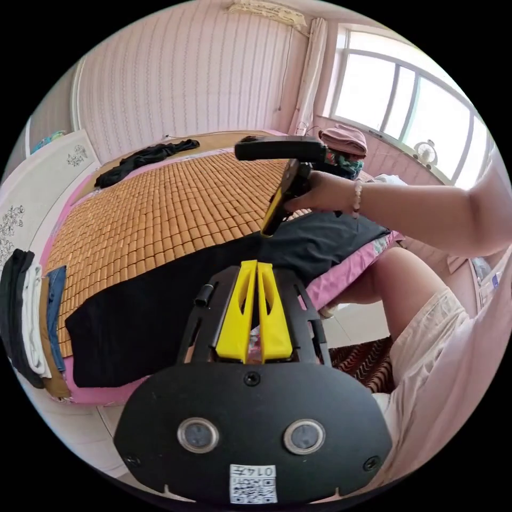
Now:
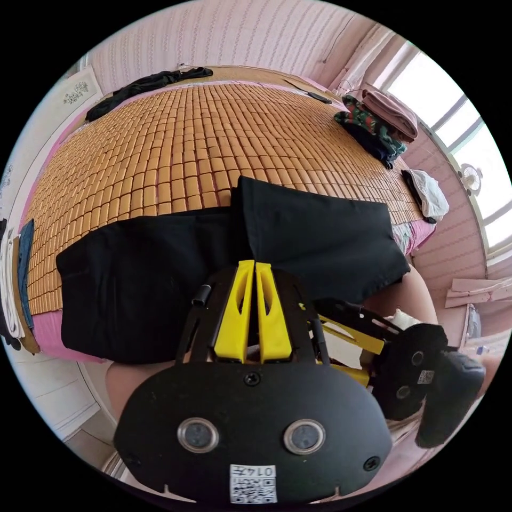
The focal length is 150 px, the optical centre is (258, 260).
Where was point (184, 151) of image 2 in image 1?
[218, 211]
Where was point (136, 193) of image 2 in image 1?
[196, 240]
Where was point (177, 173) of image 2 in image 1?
[222, 225]
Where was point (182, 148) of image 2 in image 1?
[215, 209]
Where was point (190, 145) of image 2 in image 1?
[220, 207]
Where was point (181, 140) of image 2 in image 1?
[211, 203]
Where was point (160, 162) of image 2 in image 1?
[204, 220]
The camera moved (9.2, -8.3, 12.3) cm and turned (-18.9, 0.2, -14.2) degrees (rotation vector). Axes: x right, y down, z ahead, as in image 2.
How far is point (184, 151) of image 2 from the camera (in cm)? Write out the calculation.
Same point in image 1: (218, 211)
Lens distortion: too large to triangulate
Estimated depth ≈ 25.3 cm
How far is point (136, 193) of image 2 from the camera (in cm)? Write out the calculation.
Same point in image 1: (196, 240)
Lens distortion: too large to triangulate
Estimated depth ≈ 20.6 cm
